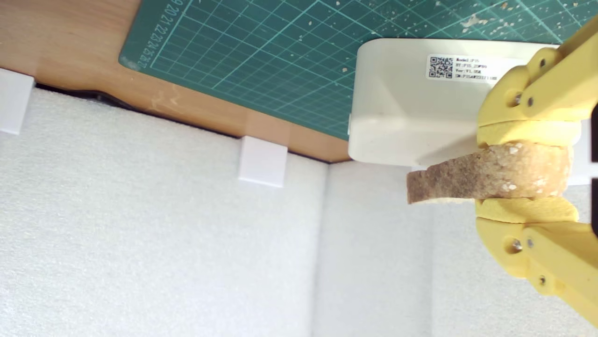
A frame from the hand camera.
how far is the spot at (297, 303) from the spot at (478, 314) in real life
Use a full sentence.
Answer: The distance separating the spot at (478, 314) and the spot at (297, 303) is roughly 268 mm.
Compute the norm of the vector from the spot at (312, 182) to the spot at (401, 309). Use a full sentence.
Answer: A straight line from the spot at (312, 182) to the spot at (401, 309) would be 237 mm long.
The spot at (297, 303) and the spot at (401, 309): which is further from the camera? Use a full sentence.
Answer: In this photo, of the spot at (297, 303) and the spot at (401, 309), the more distant one is the spot at (297, 303).
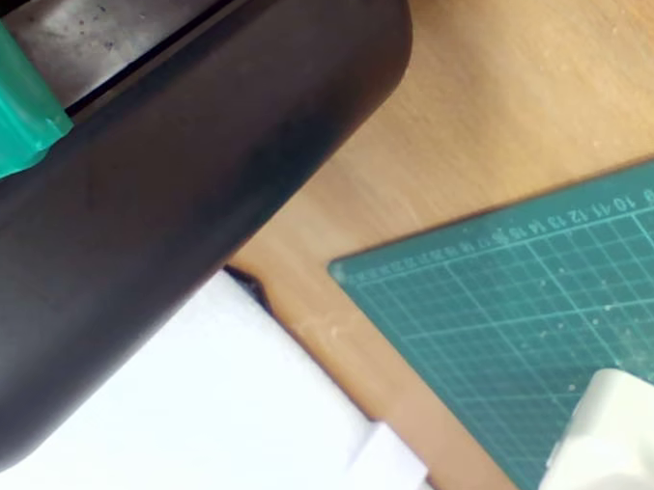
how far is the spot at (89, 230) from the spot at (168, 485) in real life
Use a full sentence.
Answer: The distance separating the spot at (168, 485) and the spot at (89, 230) is roughly 433 mm.
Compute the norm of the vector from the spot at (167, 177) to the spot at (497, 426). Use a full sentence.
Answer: A straight line from the spot at (167, 177) to the spot at (497, 426) would be 422 mm long.
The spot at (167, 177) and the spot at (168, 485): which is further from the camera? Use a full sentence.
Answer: In this photo, of the spot at (167, 177) and the spot at (168, 485), the more distant one is the spot at (168, 485).
